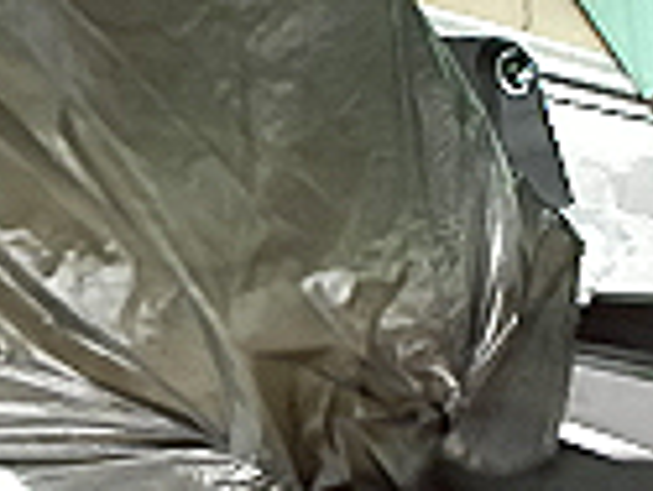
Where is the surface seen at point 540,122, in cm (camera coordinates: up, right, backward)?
(16.1, 27.8, -64.4)

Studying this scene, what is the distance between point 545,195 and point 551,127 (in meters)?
0.094

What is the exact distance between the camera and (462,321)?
0.489ft

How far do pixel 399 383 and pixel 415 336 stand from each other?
0.015 meters

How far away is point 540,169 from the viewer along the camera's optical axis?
2.101 feet

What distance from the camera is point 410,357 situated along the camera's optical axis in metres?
0.144

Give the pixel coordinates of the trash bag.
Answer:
(242, 237)

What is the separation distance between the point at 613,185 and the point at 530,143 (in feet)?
2.575

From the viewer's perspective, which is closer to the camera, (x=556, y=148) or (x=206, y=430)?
(x=206, y=430)

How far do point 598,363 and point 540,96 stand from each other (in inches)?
20.82

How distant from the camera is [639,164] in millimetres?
1316

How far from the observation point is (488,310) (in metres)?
0.153

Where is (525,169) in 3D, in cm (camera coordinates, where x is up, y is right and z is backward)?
(9.8, 25.5, -63.7)

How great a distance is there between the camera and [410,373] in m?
0.144

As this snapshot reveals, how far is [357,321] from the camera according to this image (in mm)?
141

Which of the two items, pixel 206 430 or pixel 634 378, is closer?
pixel 206 430

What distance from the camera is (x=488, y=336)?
0.154 m
